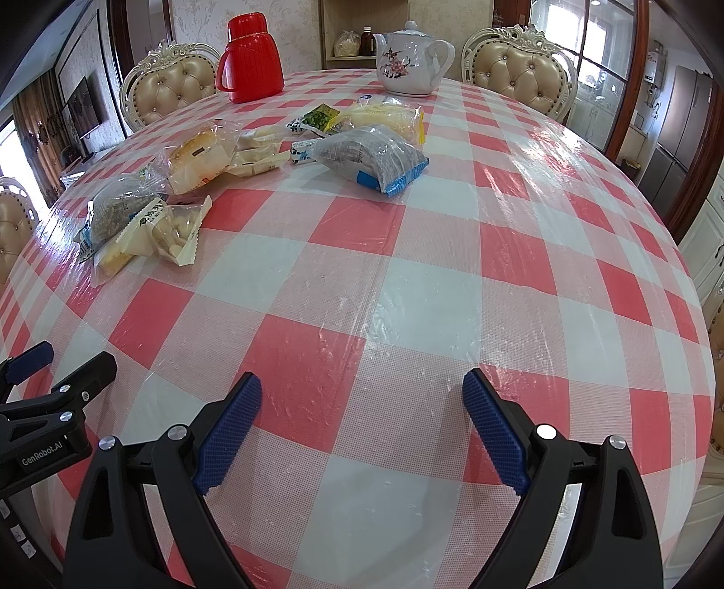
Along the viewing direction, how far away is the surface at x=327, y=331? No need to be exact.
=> ~14 centimeters.
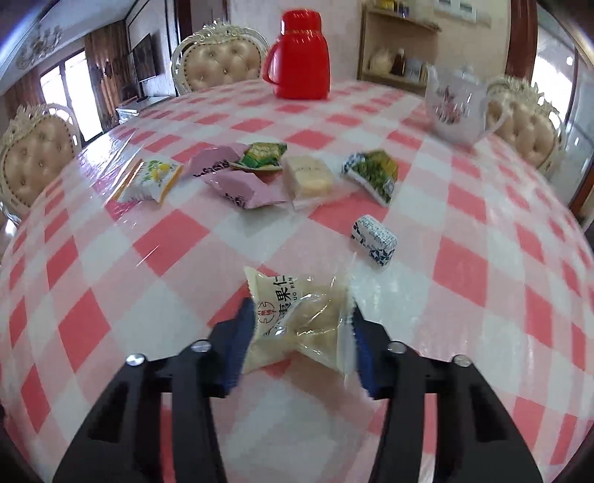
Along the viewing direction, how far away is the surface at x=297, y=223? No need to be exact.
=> ~18 centimeters.
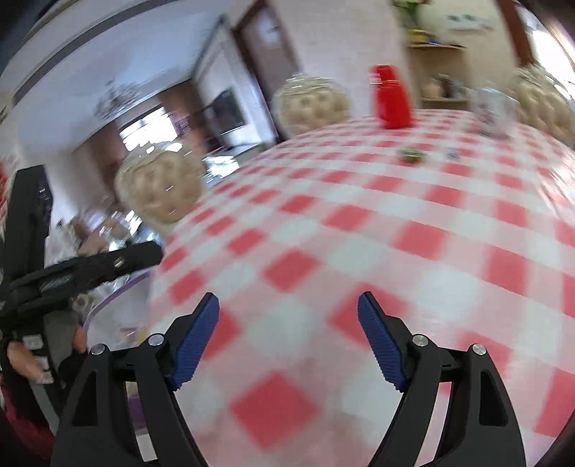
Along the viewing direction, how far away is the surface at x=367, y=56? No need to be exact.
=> ~101 centimeters.
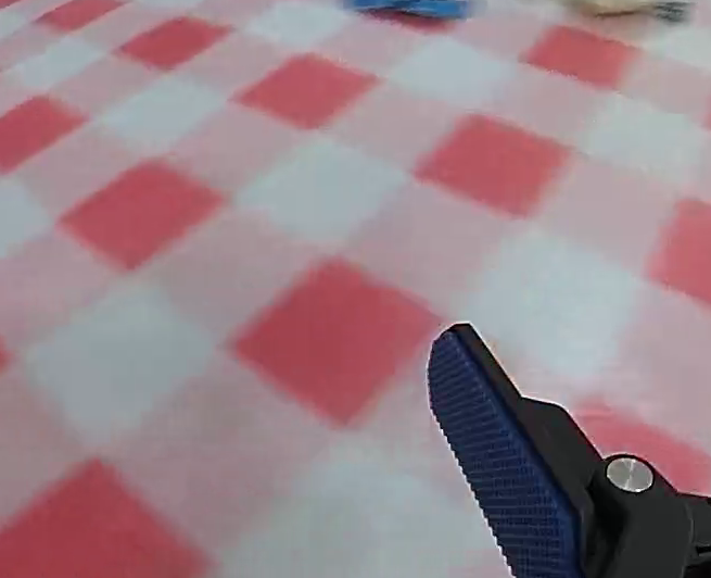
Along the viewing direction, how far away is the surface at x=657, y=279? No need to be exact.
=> ~24 centimeters.
